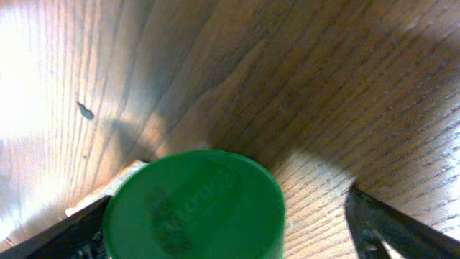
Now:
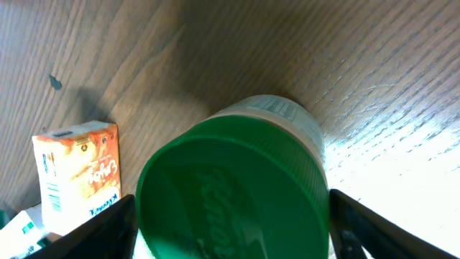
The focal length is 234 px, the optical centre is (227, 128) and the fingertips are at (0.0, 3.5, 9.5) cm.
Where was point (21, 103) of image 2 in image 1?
[56, 128]
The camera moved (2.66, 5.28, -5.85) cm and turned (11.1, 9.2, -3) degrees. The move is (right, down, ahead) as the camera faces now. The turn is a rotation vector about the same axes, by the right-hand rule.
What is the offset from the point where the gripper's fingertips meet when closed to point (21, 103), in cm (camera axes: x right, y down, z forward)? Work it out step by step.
Same point in image 1: (56, 128)
Lens distortion: small
Without the rotation = (56, 128) rotated by (-11.1, -9.2, 3) degrees = (-15, 166)
Parallax in y = 166 - 103 = 63 px
Pixels from centre = 166 - 128 = 38 px
Depth = (focal length * move down - pixels from centre * move ahead) / parallax = (234 * 5.28 - 38 * (-5.85)) / 63 = (1235.52 - (-222.3)) / 63 = 1457.82 / 63 = 23.1 cm
Right of the camera ≈ -20.7 cm
Down from the camera ≈ -2.5 cm
Offset = (right, down, depth) - fingertips = (-20.7, -2.5, 23.1) - (0.0, 3.5, 9.5) = (-20.7, -6.0, 13.6) cm
Between the fingers? no
